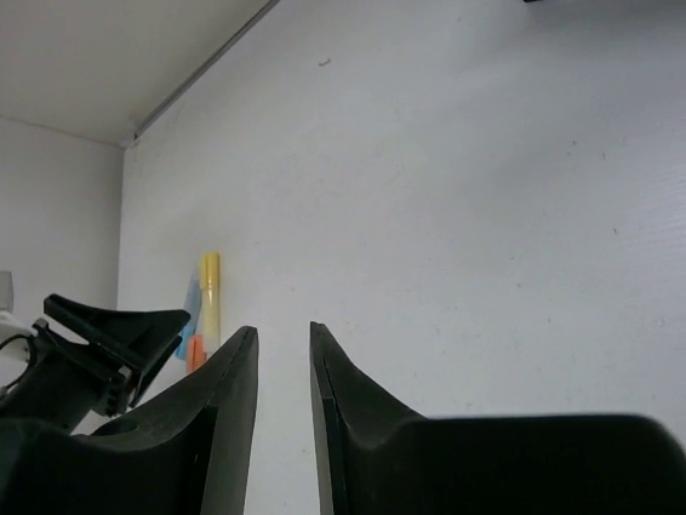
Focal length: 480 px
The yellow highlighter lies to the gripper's left.
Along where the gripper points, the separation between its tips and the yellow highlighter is 28.8cm.
